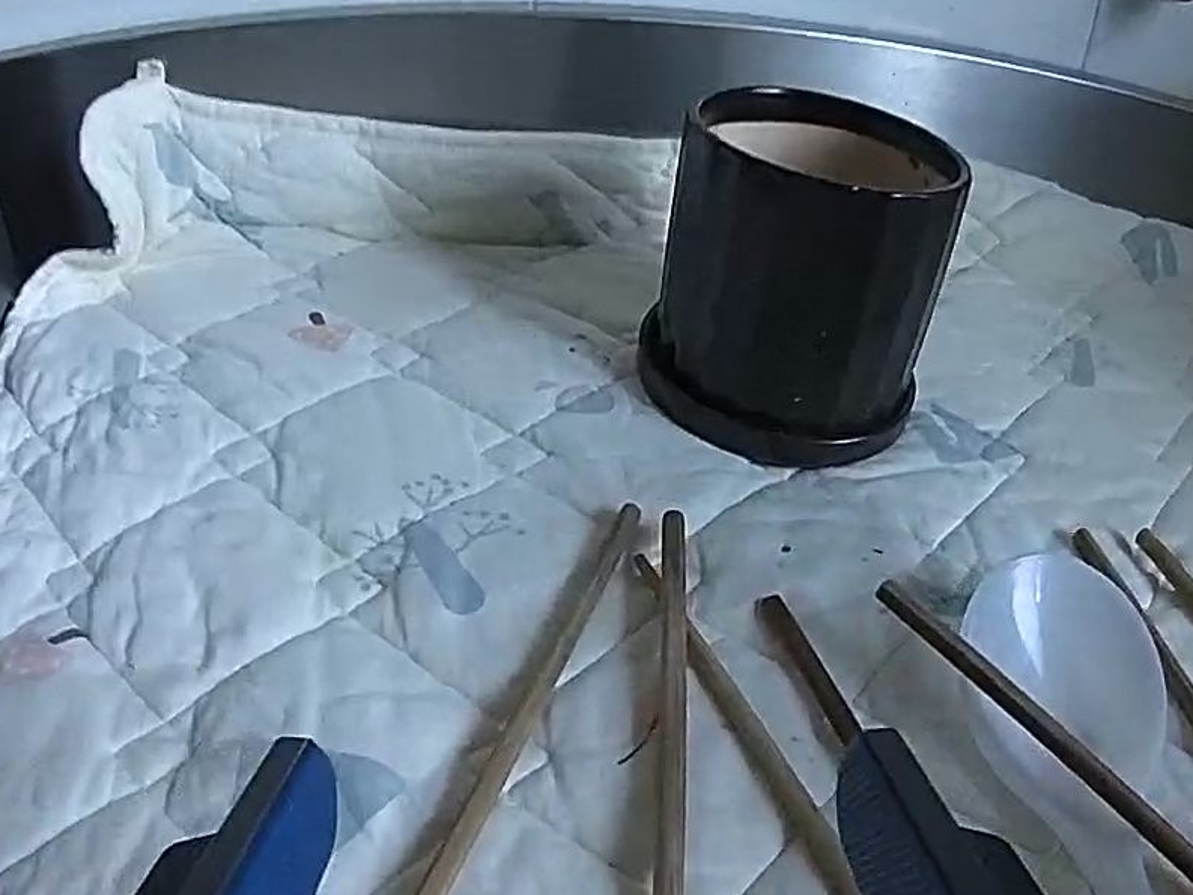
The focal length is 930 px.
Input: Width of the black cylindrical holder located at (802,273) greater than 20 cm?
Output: no
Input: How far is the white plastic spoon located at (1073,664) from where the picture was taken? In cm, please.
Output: 26.1 cm, roughly.
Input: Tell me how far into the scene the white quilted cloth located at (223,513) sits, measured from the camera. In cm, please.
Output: Roughly 29.5 cm.
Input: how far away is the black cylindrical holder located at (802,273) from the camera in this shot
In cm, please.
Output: Close to 29.1 cm.
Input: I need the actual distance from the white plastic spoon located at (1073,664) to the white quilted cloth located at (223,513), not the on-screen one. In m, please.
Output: Around 0.282 m.
